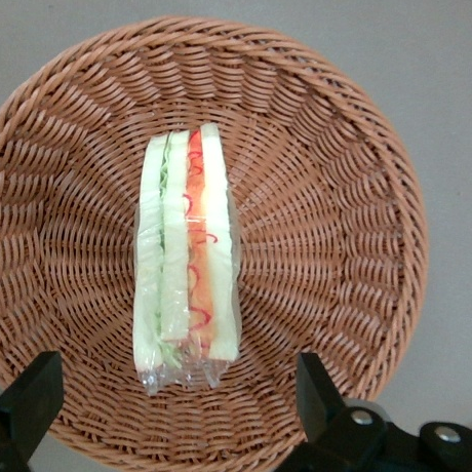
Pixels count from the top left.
How far left or right, up or down, and forward or back must the fingertips move to reach the round reddish-brown wicker basket at column 324, row 184?
a: 9 centimeters to the left / 6 centimeters down / 13 centimeters forward
b: 9 centimeters to the right / 6 centimeters down / 13 centimeters forward
c: 9 centimeters to the right / 6 centimeters up / 13 centimeters forward
d: 9 centimeters to the left / 6 centimeters up / 13 centimeters forward
Answer: c
